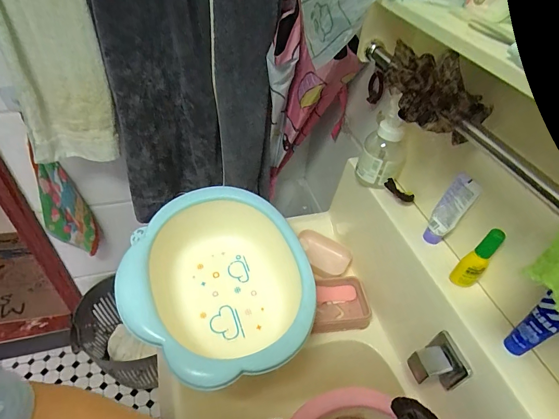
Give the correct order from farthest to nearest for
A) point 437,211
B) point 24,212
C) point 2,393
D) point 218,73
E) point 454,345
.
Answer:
1. point 24,212
2. point 218,73
3. point 437,211
4. point 454,345
5. point 2,393

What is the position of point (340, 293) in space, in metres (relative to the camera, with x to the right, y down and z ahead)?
(0.115, 0.160, 0.672)

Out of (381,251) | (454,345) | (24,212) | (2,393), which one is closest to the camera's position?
(2,393)

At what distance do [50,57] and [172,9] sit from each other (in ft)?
0.854

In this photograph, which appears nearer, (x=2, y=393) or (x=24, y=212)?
(x=2, y=393)

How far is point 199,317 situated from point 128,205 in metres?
0.559

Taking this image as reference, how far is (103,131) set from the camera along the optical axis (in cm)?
77.3

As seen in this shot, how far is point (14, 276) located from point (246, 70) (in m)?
1.437

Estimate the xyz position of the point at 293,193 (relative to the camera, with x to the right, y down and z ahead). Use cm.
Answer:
(4.6, -5.4, 118.0)

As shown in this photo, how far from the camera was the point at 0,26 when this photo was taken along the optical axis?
632 millimetres

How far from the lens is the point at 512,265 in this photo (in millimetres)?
462

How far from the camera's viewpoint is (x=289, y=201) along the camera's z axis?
1205mm

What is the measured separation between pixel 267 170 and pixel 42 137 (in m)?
0.531

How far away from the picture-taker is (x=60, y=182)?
0.894 metres

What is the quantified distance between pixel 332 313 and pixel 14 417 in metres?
0.462

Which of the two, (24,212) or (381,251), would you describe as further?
(24,212)

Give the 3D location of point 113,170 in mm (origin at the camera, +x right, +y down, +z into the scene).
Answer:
(-428, -100, 918)

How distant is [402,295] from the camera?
2.160ft

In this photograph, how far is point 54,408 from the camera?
27.7cm

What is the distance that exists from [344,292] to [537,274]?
0.442 m

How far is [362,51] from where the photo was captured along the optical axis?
533 mm

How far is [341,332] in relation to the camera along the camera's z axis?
0.597 m

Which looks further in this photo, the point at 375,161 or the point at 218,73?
the point at 218,73
